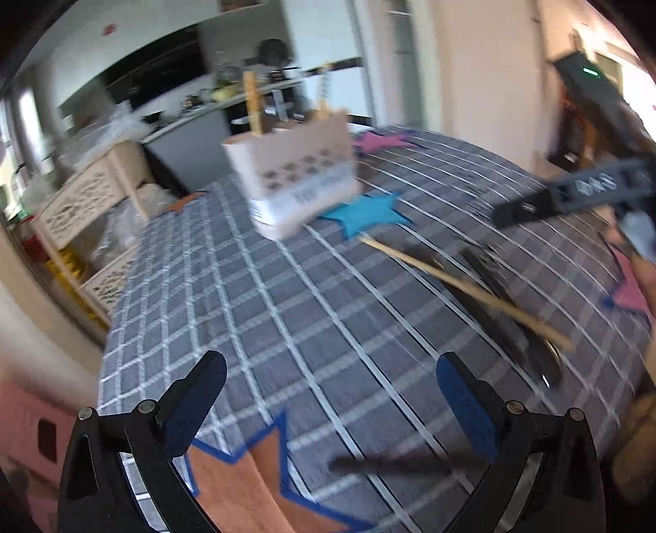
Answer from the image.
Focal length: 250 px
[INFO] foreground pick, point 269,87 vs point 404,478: point 404,478
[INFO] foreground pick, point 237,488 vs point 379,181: point 237,488
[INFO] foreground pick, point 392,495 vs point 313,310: point 392,495
